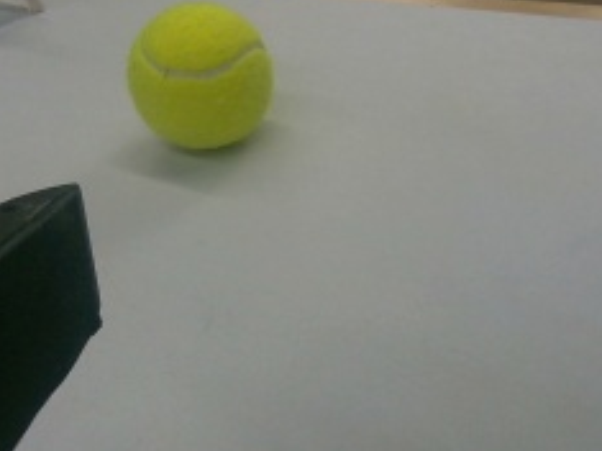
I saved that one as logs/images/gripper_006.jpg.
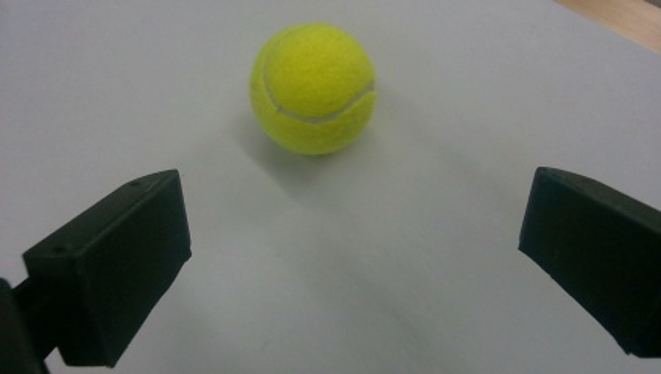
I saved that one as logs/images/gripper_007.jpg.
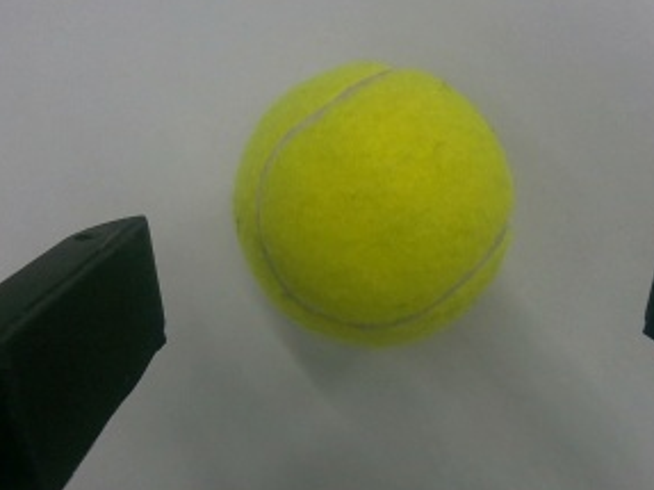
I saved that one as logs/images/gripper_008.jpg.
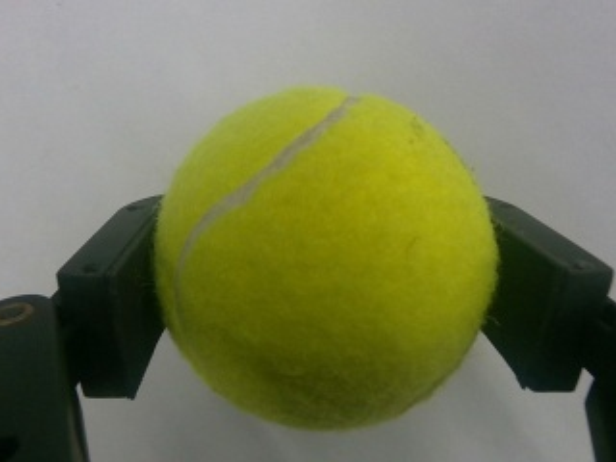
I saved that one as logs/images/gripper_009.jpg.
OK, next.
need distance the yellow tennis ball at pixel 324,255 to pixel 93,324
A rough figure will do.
roughly 4 cm
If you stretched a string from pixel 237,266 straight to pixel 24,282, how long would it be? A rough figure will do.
roughly 13 cm
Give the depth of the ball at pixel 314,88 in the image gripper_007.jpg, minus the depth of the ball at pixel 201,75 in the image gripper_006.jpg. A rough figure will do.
-8 cm
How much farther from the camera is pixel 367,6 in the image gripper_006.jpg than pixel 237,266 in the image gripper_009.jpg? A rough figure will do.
36 cm
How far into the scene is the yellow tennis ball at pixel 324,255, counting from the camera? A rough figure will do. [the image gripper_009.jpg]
roughly 7 cm
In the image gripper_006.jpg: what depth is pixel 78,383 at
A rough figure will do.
roughly 17 cm
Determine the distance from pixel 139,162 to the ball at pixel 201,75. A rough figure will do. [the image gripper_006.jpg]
roughly 6 cm
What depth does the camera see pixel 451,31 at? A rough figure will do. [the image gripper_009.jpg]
roughly 15 cm
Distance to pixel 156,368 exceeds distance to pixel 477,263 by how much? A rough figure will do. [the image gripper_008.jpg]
roughly 5 cm
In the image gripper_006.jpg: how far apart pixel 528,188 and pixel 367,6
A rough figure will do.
roughly 26 cm
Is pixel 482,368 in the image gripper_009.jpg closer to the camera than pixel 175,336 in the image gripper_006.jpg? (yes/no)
yes
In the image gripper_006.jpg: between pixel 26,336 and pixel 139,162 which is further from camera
pixel 139,162
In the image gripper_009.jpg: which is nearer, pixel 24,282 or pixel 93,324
pixel 93,324
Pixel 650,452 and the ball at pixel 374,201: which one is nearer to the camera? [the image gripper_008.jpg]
the ball at pixel 374,201
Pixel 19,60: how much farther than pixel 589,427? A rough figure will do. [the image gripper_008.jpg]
roughly 4 cm
